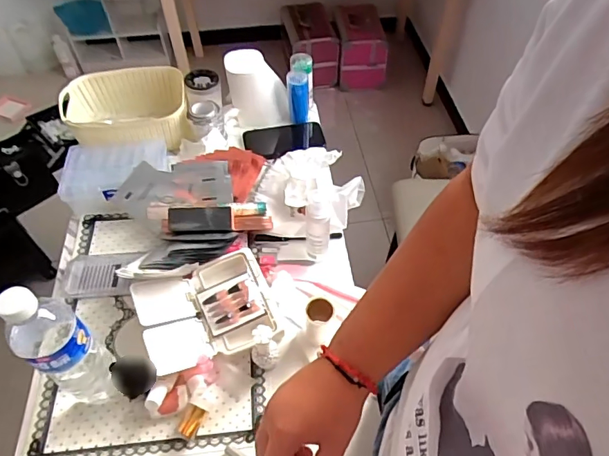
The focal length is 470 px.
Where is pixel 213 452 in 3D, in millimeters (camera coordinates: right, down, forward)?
(-109, 271, 574)

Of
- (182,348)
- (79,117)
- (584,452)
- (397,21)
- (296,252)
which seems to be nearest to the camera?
(584,452)

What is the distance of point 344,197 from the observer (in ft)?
2.31

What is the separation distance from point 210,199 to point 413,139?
1.38 metres

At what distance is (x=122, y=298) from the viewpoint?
0.70m

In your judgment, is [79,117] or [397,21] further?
[397,21]

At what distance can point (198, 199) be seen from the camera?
0.78m

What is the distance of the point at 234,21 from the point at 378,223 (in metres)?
1.33

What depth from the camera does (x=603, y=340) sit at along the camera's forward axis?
0.17 meters

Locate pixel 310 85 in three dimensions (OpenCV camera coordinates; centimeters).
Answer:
(1.2, -27.3, 90.1)

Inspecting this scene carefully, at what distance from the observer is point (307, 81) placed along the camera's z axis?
0.87 m

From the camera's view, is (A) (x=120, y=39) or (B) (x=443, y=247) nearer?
(B) (x=443, y=247)

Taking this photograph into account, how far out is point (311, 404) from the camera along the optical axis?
1.416 feet

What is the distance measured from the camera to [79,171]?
0.80 m

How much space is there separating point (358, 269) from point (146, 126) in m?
0.91

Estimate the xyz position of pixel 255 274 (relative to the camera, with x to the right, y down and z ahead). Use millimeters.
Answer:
(-69, 66, 672)

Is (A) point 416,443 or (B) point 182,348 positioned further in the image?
(B) point 182,348

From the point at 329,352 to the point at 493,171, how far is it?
258 millimetres

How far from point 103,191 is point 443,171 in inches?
42.42

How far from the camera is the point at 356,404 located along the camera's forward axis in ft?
1.44

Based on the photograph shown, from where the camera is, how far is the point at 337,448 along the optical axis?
44.3cm

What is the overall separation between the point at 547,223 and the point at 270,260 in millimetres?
540

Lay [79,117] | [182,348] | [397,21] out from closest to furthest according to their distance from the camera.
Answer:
[182,348]
[79,117]
[397,21]
